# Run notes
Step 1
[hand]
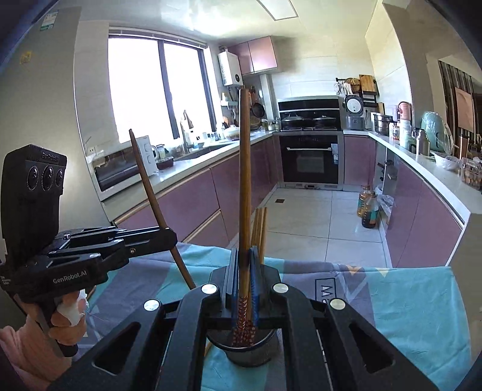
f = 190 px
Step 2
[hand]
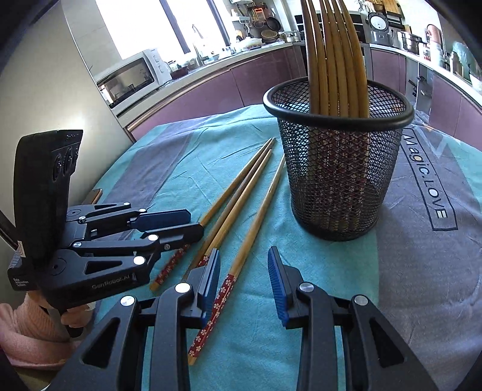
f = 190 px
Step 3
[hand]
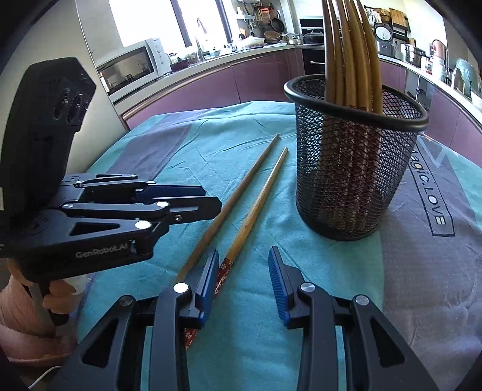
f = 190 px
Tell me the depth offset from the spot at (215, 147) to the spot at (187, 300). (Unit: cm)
-16 centimetres.
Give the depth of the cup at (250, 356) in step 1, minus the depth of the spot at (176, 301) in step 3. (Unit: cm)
10 centimetres.
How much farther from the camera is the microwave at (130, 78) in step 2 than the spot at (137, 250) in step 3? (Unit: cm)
51 centimetres.
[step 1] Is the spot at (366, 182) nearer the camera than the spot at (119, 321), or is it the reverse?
The spot at (119, 321).
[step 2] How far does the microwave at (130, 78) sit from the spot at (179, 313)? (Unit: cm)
97 centimetres.
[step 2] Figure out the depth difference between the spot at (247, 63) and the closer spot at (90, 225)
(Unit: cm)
84 centimetres.
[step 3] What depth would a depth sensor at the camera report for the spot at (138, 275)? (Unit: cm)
14 centimetres.
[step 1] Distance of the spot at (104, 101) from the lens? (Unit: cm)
84 centimetres.
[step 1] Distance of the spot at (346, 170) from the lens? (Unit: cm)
196 centimetres.
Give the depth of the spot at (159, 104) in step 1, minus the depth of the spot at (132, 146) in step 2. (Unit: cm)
101 centimetres.
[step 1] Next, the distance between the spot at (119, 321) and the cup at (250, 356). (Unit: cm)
28 centimetres.
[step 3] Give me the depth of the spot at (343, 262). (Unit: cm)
11 centimetres.
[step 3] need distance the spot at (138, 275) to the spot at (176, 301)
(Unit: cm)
9 centimetres.
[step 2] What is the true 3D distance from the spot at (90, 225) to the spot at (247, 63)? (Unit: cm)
130 centimetres.
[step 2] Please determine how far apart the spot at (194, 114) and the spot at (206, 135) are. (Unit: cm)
60 centimetres.
